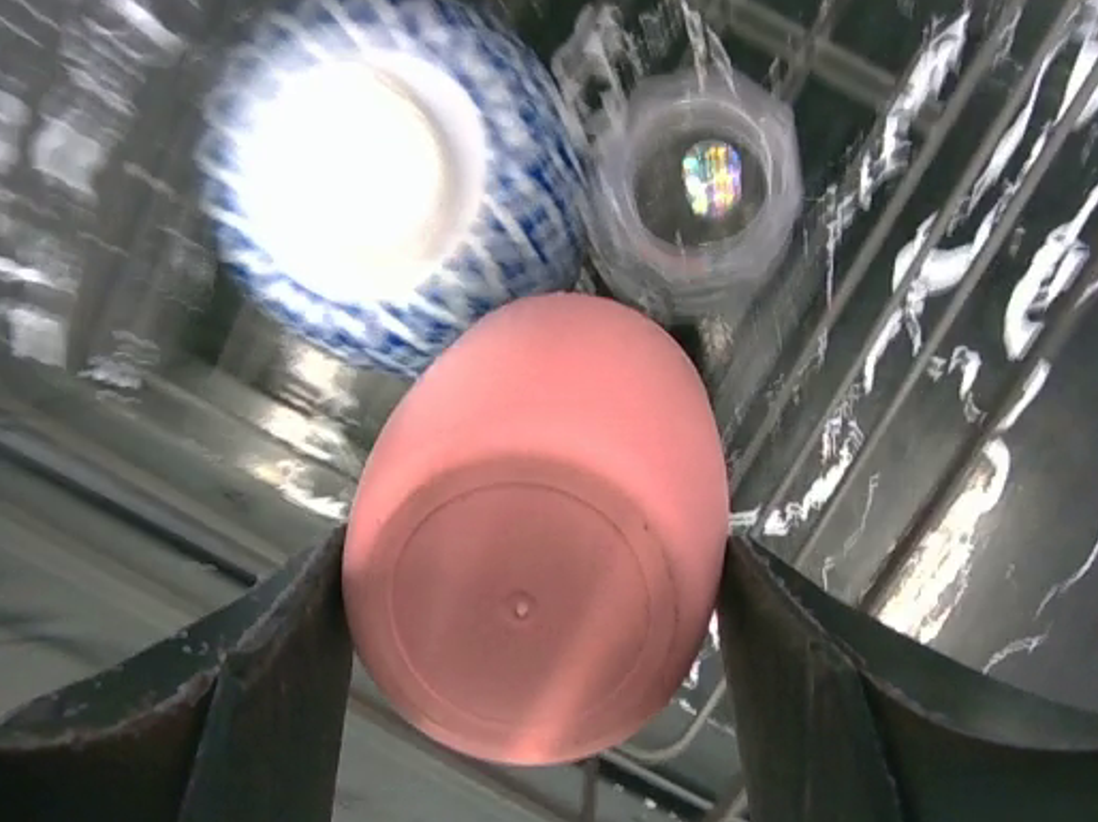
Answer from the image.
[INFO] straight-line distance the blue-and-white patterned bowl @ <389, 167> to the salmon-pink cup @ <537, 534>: 5.4 in
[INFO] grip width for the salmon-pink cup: 2.1 in
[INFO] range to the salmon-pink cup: 4.5 in
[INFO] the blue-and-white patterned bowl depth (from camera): 8.5 in
